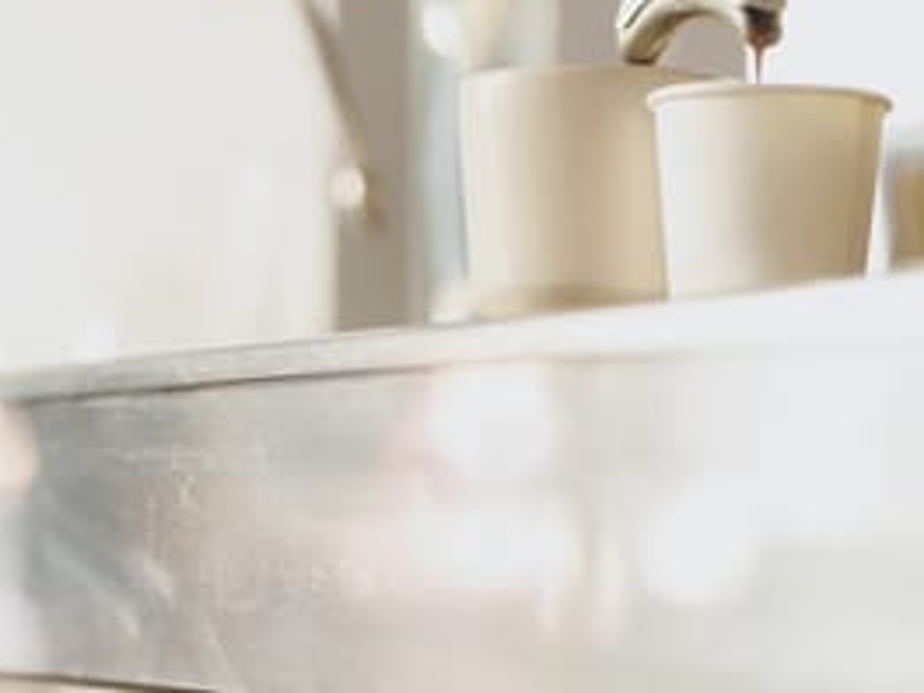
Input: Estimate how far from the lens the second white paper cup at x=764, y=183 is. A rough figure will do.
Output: Approximately 81cm.
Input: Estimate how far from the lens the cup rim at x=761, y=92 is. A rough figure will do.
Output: Approximately 81cm.
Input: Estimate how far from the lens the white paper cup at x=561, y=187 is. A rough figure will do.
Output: Approximately 89cm.
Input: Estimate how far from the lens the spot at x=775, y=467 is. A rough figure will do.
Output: Approximately 69cm.
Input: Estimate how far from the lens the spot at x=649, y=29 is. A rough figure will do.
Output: Approximately 88cm.
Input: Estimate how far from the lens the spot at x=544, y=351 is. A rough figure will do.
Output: Approximately 73cm.
